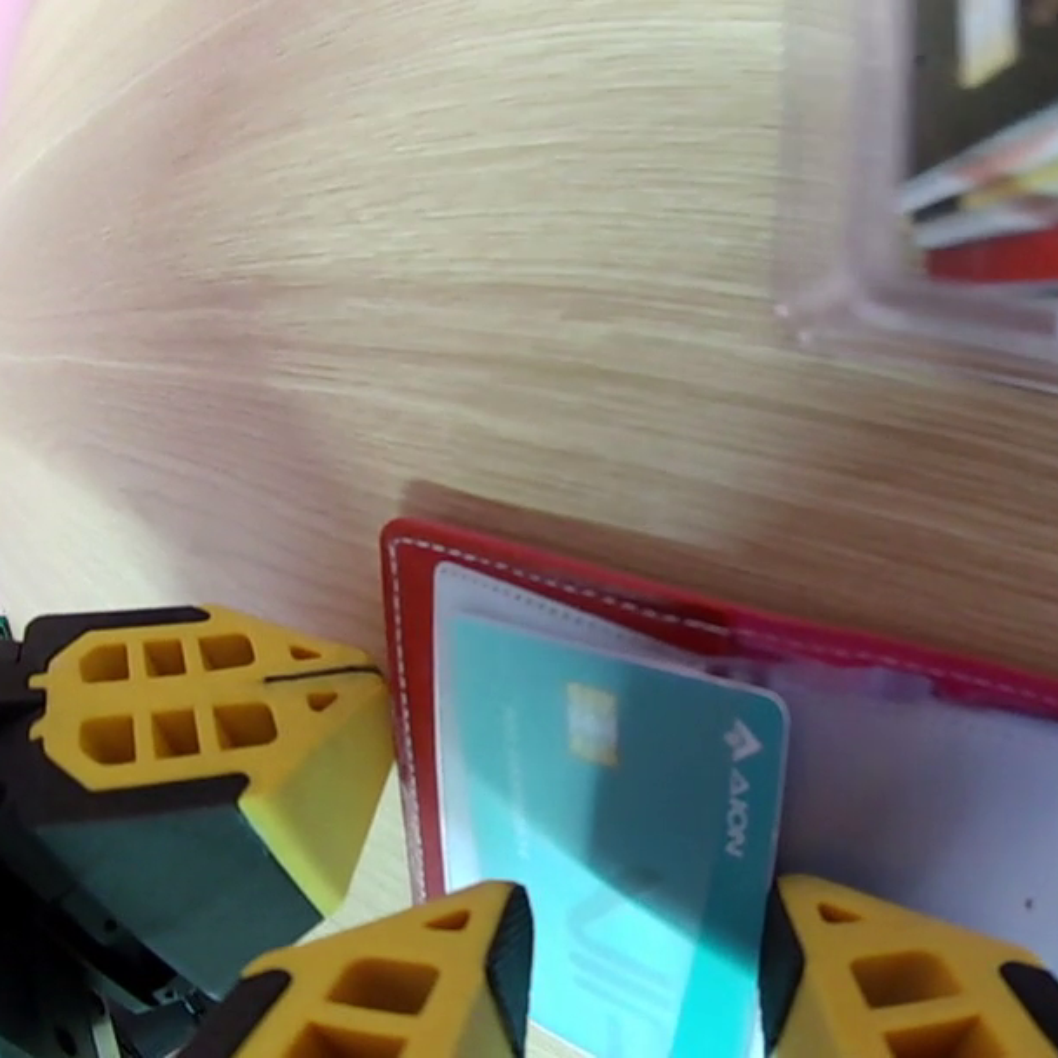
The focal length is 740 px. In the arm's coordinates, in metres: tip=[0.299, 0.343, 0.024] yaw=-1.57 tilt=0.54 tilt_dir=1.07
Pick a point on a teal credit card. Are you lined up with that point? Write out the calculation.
Teal credit card: pixel (611, 818)
Spot straight below the gripper: (666, 891)
Gap right in the image ≈ -0.009 m
Gap up in the image ≈ 0.009 m
Image right, in the arm's axes = (cos(yaw), sin(yaw)) = (cos(-1.57), sin(-1.57)) = (0.001, -1.000)
Image up, in the arm's axes = (-sin(yaw), cos(yaw)) = (1.000, 0.001)
Move = gap right × image right + gap up × image up = -0.009 × (0.001, -1.000) + 0.009 × (1.000, 0.001) = (0.009, 0.009) m
Target = tip + move = (0.299, 0.343) + (0.009, 0.009) = (0.308, 0.352) m
Length of the move = √(0.009² + 0.009²) = 0.013 m
Lined up (within 0.02 m)? 0.013 < 0.02, so yes
